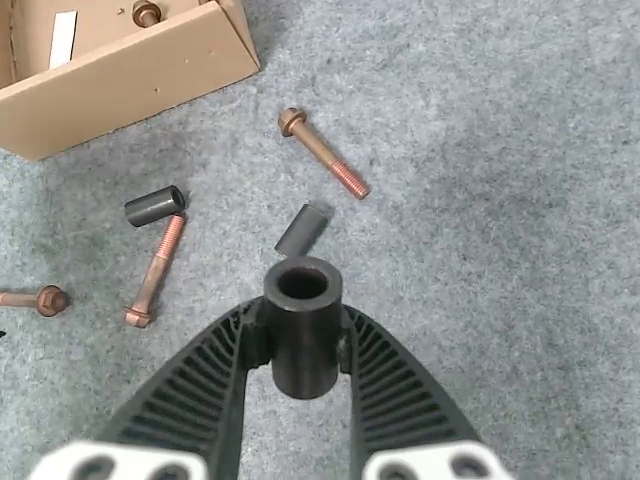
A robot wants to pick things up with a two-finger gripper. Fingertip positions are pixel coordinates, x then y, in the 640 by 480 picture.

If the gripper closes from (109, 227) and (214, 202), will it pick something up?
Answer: Yes

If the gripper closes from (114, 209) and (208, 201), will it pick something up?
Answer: Yes

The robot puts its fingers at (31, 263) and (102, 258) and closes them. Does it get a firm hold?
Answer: No

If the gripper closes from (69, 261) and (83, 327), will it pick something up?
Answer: No

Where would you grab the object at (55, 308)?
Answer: [[51, 269], [65, 335]]

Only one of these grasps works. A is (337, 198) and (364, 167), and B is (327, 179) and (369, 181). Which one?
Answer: A

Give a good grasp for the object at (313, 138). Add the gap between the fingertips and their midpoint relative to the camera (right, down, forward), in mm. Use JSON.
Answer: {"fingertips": [[307, 175], [342, 137]], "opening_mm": 33, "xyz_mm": [-3, -54, 290]}

